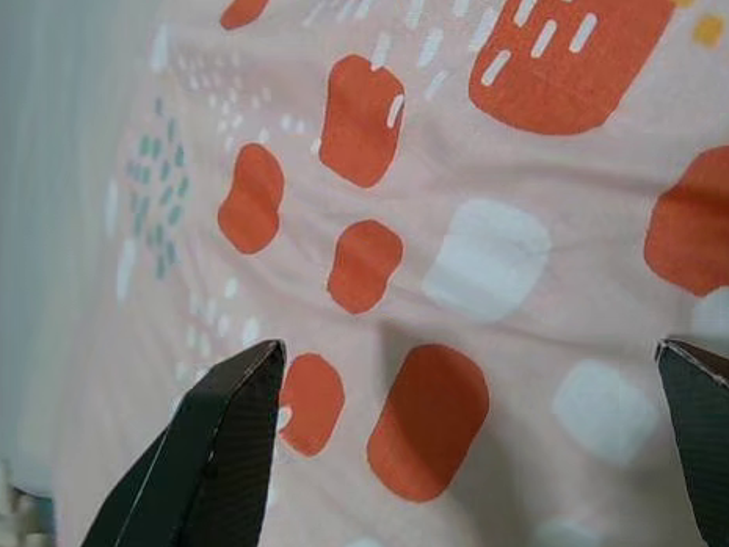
Q1. Given 30 centimeters, is point (315, 28) nearer the camera than that? Yes or no?
A1. yes

Q2. How far are the orange patches at (435, 412) and point (435, 311) from each other? Roughly is fine.
A2. 2 centimeters

Q3. I need to know if the orange patches at (435, 412) is closer than 30 centimeters to the camera. Yes or no?
A3. yes

Q4. Which object lies further away from the lens, point (229, 439) or point (386, 93)?
A4. point (386, 93)

